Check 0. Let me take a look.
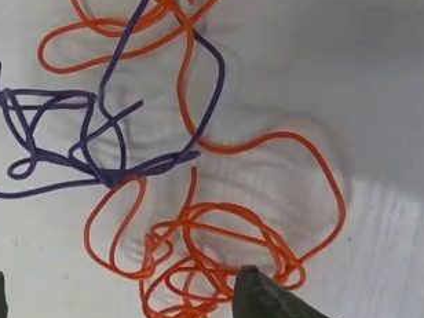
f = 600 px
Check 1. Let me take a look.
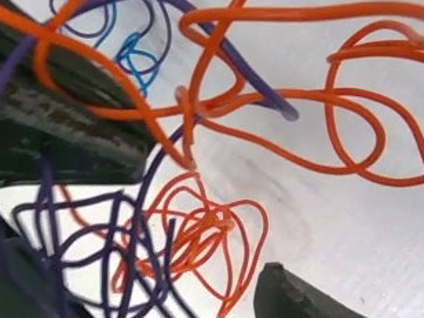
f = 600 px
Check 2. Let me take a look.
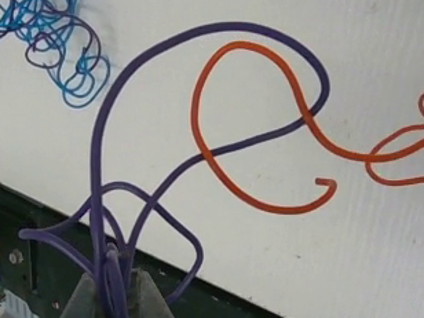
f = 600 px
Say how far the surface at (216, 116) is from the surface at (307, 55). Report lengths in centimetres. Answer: Somewhere around 6.5 cm.
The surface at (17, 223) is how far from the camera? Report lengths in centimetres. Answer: About 49.3 cm from the camera.
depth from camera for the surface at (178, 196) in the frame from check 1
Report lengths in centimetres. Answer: Approximately 27.7 cm.
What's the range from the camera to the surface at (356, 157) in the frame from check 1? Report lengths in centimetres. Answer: That's 24.5 cm.
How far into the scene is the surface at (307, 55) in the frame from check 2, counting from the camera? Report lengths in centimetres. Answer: The surface at (307, 55) in the frame from check 2 sits about 30.4 cm away.
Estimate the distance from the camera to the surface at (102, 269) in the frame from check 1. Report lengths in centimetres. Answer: Somewhere near 27.7 cm.
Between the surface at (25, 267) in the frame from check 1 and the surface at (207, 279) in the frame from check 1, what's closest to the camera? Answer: The surface at (207, 279) in the frame from check 1 is closer.
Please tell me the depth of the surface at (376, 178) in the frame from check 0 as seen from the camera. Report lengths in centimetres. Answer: The depth is 18.5 cm.
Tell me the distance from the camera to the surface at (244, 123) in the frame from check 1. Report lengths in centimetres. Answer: The surface at (244, 123) in the frame from check 1 sits about 26.4 cm away.
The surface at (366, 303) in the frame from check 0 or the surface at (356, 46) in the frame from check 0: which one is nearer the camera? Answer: The nearer one is the surface at (356, 46) in the frame from check 0.
